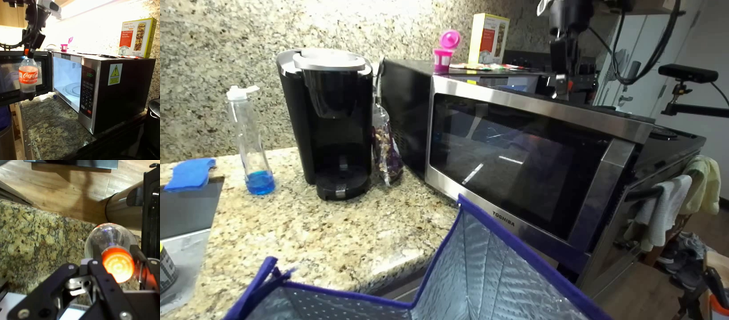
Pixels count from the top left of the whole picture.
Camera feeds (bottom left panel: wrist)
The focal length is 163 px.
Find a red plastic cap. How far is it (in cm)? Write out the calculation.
Pixel: (119, 266)
Edges: (109, 248), (128, 279)
Span in pixels = √((128 - 109)² + (279 - 248)²) = 36 px
Physical span ≈ 3.4 cm
Distance = focal length · physical span / span in pixels = 163 · 3.4 / 36 = 15.4 cm
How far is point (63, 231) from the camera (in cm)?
43.4
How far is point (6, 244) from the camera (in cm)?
41.7
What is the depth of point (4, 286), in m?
0.37
